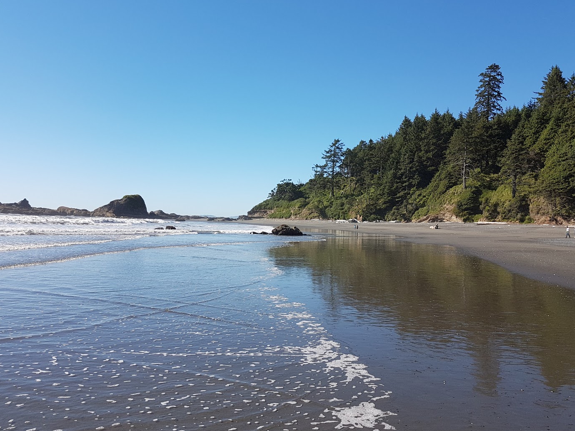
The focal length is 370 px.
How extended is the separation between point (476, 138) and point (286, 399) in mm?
81120

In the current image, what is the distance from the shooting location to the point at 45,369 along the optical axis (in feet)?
18.7

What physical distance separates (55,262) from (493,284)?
19184 mm

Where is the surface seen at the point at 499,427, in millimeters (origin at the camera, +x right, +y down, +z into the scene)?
(2365, 2363, 4095)

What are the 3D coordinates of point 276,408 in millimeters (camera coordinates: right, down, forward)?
(-131, 2369, 4524)

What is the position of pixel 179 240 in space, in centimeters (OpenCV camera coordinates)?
(-1086, 251, 3707)

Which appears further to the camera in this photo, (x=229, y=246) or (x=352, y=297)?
(x=229, y=246)

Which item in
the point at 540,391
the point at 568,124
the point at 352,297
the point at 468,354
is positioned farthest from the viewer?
the point at 568,124

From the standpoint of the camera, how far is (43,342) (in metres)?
6.93

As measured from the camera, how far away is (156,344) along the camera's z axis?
6.96 metres

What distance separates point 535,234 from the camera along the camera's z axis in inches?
1516

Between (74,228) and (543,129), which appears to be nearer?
(74,228)

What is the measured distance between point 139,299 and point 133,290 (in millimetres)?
1385

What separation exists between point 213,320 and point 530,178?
62979 millimetres

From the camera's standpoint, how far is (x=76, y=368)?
5748 millimetres

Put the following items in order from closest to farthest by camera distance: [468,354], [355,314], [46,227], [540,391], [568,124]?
[540,391] < [468,354] < [355,314] < [46,227] < [568,124]

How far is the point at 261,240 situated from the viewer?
127 feet

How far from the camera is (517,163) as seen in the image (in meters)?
58.3

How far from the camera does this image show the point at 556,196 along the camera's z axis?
47.5 meters

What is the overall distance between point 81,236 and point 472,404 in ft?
129

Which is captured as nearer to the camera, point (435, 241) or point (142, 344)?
point (142, 344)

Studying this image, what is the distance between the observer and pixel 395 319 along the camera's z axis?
865cm

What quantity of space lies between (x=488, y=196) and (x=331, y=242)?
44.2m
